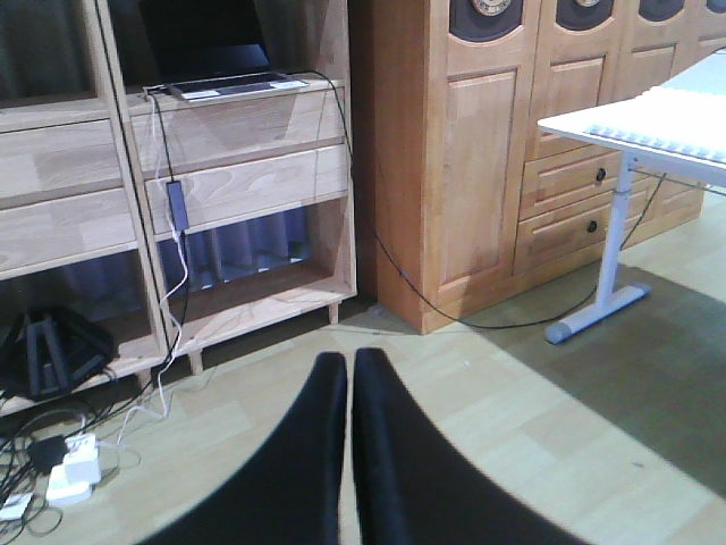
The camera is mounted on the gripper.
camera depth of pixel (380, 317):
1.86 metres
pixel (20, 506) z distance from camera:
1.21 metres
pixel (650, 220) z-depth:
2.30 metres
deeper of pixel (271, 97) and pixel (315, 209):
pixel (315, 209)
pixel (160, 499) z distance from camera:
1.24 metres
